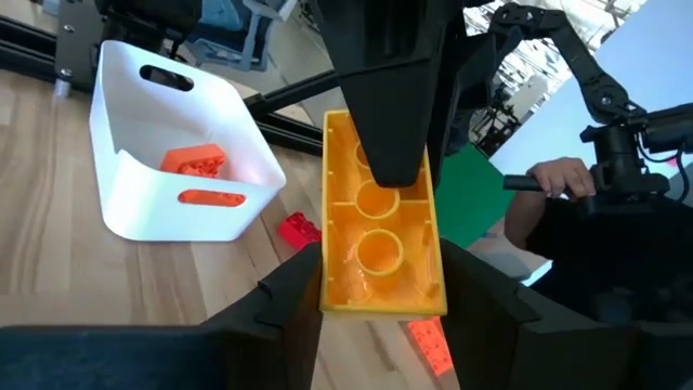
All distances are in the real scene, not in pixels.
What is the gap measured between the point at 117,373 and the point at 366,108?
0.08 m

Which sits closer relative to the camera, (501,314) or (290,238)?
(501,314)

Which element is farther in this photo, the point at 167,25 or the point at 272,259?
the point at 167,25

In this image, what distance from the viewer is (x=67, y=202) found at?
0.28m

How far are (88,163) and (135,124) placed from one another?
0.09m

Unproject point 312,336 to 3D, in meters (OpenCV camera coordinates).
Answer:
(-0.009, 0.036, 0.090)

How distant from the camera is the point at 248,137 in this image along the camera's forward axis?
384 mm

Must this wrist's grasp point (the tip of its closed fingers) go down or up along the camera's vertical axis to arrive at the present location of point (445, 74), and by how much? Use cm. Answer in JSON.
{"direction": "up", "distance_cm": 7.2}

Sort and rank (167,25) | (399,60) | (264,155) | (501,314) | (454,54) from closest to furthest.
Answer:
(501,314), (399,60), (454,54), (264,155), (167,25)

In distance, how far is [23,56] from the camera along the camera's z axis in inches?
13.56

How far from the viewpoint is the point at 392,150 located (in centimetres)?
10.0

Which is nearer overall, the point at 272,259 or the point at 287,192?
the point at 272,259

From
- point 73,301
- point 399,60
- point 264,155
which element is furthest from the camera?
point 264,155

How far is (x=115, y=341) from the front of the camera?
0.112ft

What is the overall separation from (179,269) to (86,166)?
0.13 metres

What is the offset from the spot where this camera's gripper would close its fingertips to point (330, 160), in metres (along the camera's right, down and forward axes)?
(-0.016, -0.031, 0.005)

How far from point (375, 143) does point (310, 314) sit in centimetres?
5.0

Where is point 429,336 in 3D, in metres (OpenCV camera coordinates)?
(0.091, 0.157, 0.398)

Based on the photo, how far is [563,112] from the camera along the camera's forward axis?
139.8 centimetres

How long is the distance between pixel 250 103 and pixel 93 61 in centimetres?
18.5

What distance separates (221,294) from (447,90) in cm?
24.9

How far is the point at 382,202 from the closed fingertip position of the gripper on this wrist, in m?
0.02

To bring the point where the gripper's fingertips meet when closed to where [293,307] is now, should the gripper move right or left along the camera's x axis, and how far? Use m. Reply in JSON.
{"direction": "left", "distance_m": 0.021}

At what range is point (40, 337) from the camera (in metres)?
0.03

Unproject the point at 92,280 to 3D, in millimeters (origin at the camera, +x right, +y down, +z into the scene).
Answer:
(-182, 58, 247)

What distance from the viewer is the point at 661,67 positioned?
3.425 feet

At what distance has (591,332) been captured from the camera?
0.159 ft
